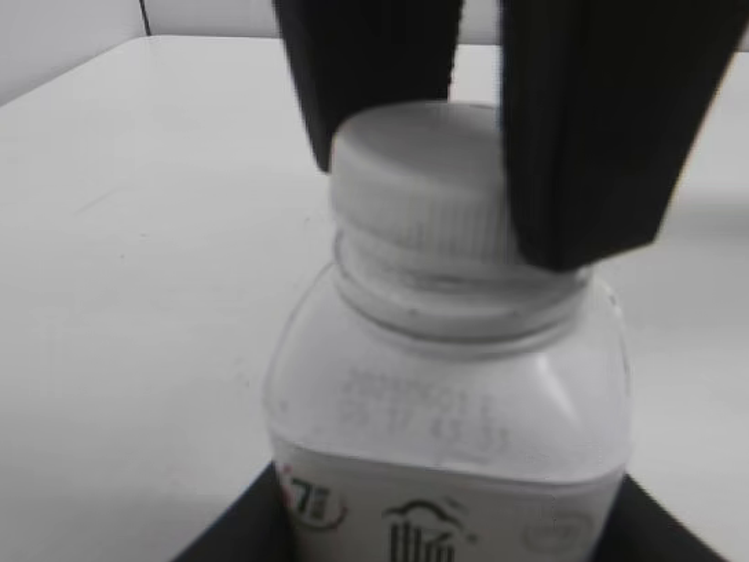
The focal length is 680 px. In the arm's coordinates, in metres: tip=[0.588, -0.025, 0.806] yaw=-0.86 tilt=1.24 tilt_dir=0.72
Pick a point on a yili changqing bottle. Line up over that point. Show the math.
Yili changqing bottle: pixel (446, 456)
Spot straight below the gripper: (441, 508)
Offset right in the picture ≈ 0.002 m
Offset up in the picture ≈ -0.015 m (measured in the arm's xy plane; from this camera angle, the point appears above the landing spot)
Picture right, in the arm's axes = (cos(yaw), sin(yaw)) = (cos(-0.86), sin(-0.86)) = (0.652, -0.758)
Picture up, in the arm's axes = (-sin(yaw), cos(yaw)) = (0.758, 0.652)
Move = offset right × picture right + offset up × picture up = 0.002 × (0.652, -0.758) + (-0.015) × (0.758, 0.652) = (-0.010, -0.011) m
Goal = tip + move = (0.588, -0.025) + (-0.010, -0.011) = (0.578, -0.036) m
Distance to move = √((-0.010)² + (-0.011)²) = 0.015 m
Lined up before the move (within 0.02 m)? 0.015 < 0.02, so yes
